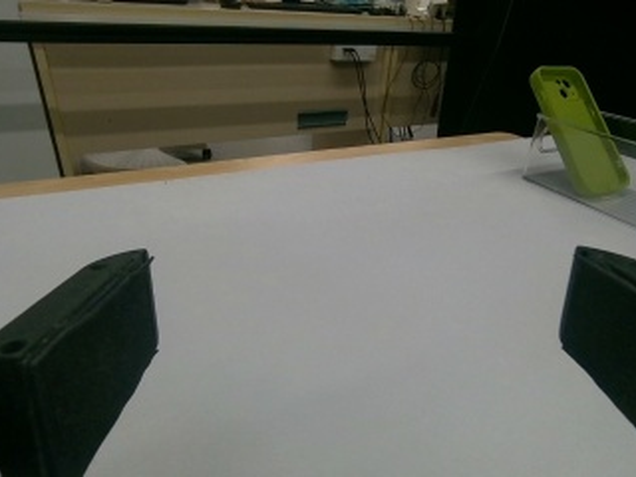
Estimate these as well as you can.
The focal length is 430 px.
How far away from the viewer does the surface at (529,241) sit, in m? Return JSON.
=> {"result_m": 0.366}
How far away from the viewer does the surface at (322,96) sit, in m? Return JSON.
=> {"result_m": 1.605}
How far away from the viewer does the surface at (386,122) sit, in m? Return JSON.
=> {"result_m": 1.788}
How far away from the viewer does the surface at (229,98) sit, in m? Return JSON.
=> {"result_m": 1.454}
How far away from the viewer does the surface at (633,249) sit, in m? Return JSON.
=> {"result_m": 0.363}
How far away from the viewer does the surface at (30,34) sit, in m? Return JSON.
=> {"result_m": 0.887}
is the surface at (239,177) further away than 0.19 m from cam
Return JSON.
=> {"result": true}
